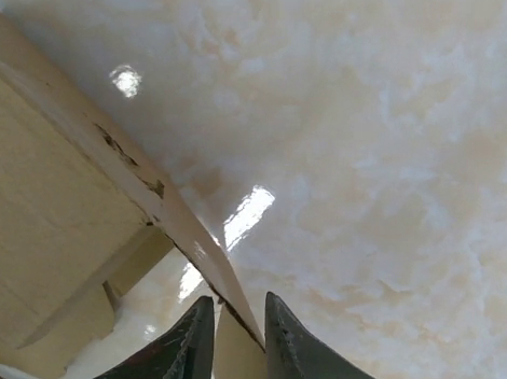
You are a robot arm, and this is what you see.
I'm aiming for the cardboard at [32, 197]: left or right from here?
left
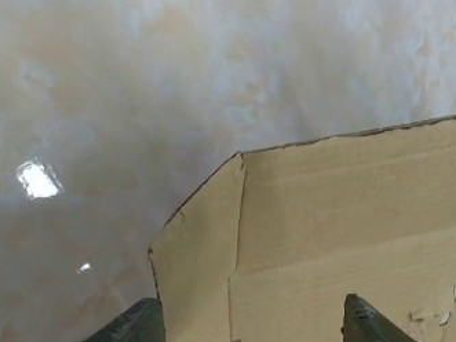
I'm aiming for the cardboard at [448, 221]: left or right from here?
right
